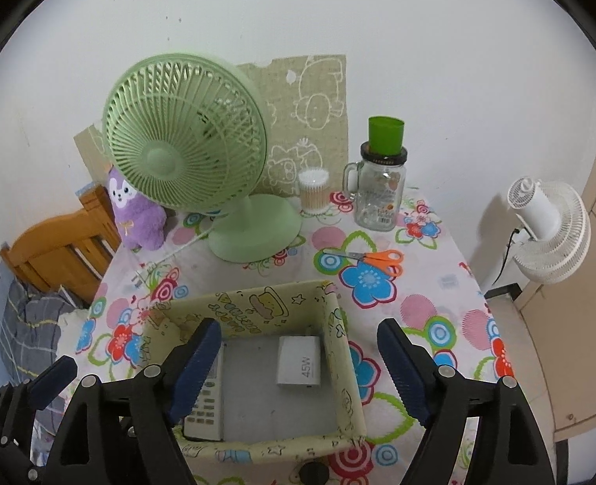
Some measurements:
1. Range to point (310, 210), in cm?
45.5 cm
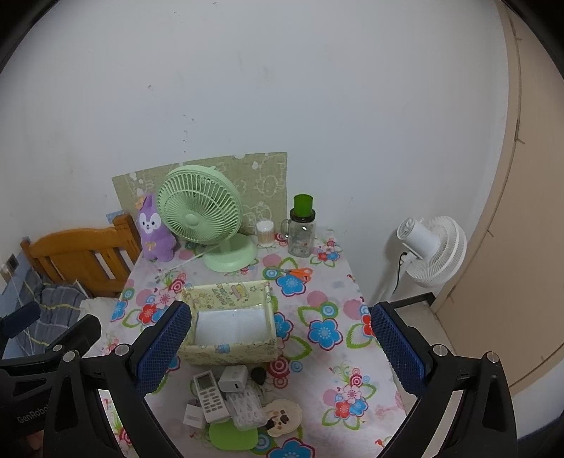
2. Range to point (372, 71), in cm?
49.3 cm
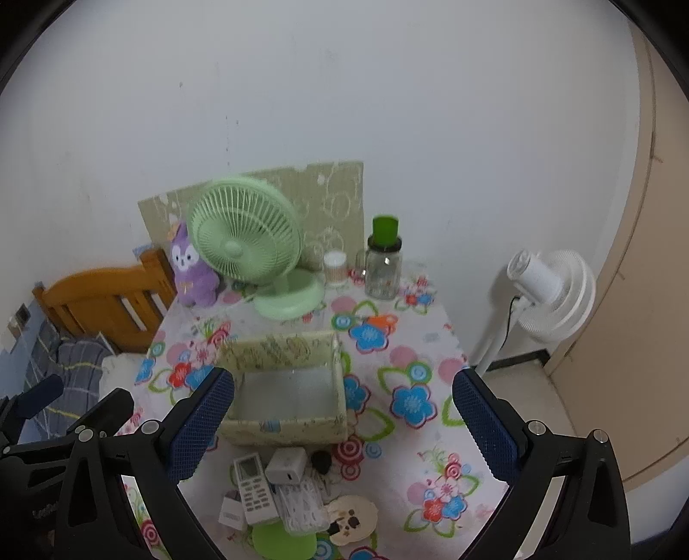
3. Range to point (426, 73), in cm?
40.4 cm
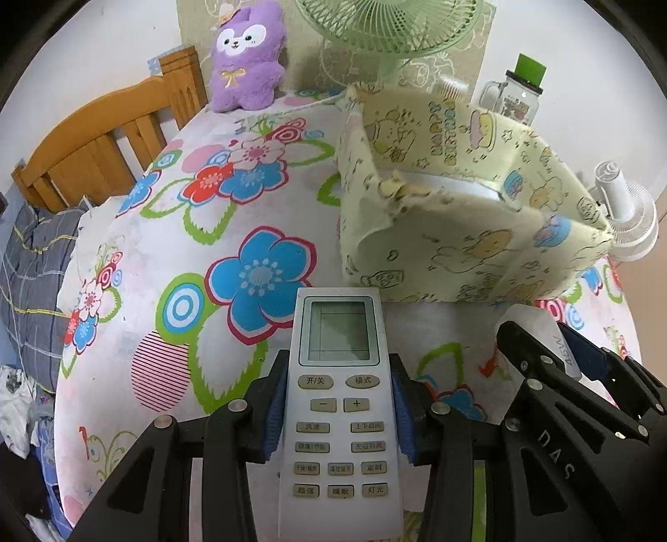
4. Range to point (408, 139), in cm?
20.1 cm
